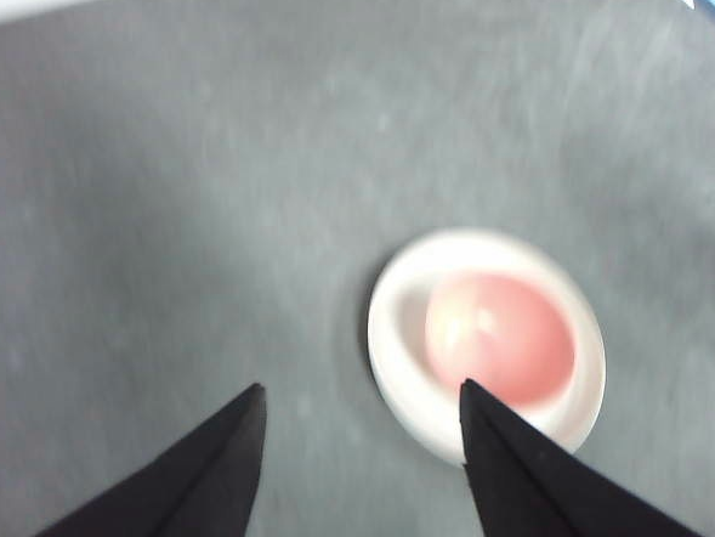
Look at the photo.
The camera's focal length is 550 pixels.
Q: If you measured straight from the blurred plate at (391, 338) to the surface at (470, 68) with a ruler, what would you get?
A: It comes to 356 mm.
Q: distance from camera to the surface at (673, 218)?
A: I'd estimate 590 mm.
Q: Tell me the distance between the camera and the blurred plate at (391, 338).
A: Roughly 452 mm.
